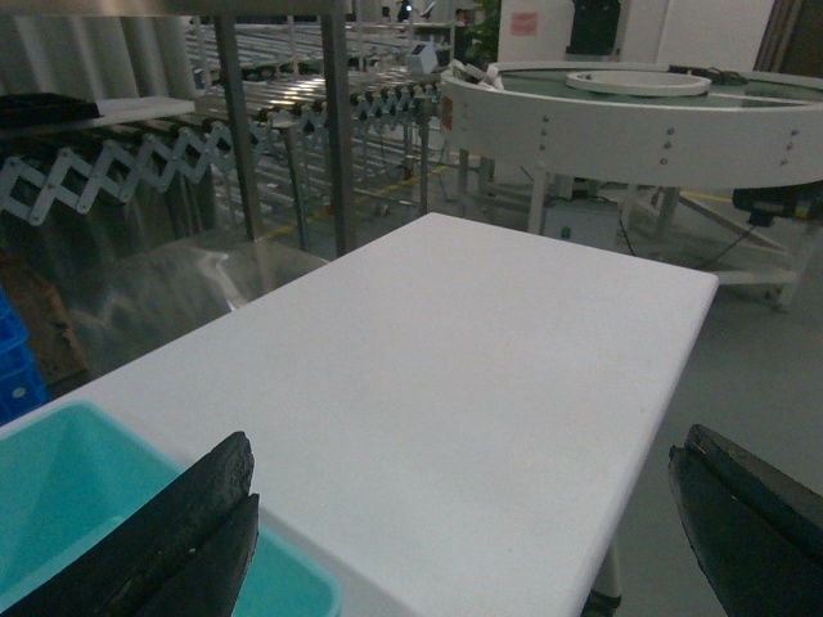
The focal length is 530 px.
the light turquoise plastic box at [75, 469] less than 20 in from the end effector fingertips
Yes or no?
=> yes
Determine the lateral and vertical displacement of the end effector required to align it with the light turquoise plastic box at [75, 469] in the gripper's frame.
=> 9.4 in to the left, 7.5 in down
